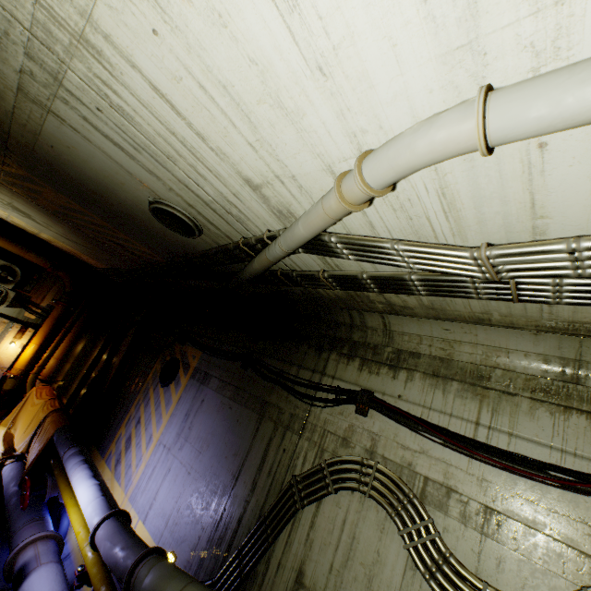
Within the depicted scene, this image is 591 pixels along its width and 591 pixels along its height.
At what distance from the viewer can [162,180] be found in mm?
3619

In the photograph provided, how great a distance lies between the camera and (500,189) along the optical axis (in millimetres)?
1975

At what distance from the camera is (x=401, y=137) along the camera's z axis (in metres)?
1.71

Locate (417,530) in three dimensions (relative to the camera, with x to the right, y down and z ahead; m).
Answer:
(1.46, 2.80, 3.52)

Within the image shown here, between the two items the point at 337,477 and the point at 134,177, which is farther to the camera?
the point at 337,477

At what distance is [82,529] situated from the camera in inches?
219

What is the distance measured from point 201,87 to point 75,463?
8161 millimetres

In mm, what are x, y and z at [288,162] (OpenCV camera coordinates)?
(-59, -1129, 2500)

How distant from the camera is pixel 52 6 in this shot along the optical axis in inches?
79.9

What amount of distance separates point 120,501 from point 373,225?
8.42m

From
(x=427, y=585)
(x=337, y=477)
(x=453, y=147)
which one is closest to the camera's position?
(x=453, y=147)

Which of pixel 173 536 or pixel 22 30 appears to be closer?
pixel 22 30

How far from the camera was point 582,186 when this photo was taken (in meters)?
1.75

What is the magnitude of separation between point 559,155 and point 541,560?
3.68 m

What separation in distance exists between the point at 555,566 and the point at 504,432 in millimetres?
1173

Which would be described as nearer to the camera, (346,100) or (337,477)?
(346,100)

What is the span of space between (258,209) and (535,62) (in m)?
2.53

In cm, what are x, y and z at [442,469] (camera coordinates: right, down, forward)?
(183, 216, 366)

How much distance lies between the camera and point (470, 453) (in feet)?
11.7

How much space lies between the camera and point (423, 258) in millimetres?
2734

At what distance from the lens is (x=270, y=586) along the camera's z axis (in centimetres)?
417

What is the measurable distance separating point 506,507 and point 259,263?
399cm

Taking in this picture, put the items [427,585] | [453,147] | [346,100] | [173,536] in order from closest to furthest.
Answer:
[453,147]
[346,100]
[427,585]
[173,536]
